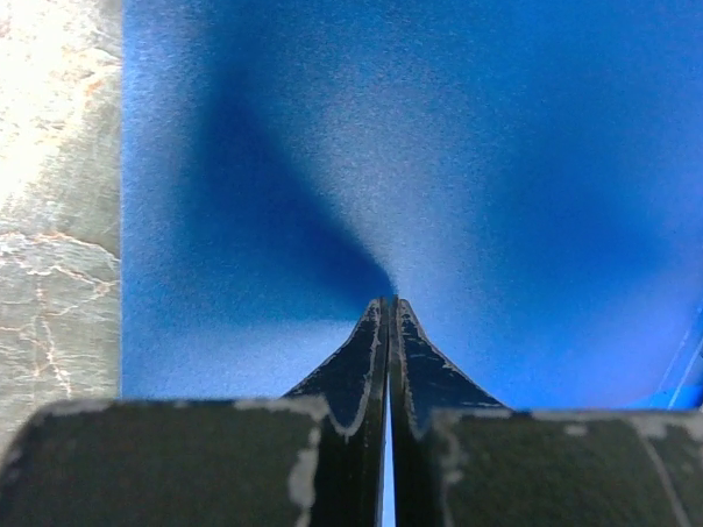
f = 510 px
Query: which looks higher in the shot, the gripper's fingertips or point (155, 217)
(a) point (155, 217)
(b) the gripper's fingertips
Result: a
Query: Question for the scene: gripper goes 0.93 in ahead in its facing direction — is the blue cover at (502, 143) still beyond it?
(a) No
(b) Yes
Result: b
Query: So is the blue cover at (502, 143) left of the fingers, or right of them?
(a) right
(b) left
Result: a
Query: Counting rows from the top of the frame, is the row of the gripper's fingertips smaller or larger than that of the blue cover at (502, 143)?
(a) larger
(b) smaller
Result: a
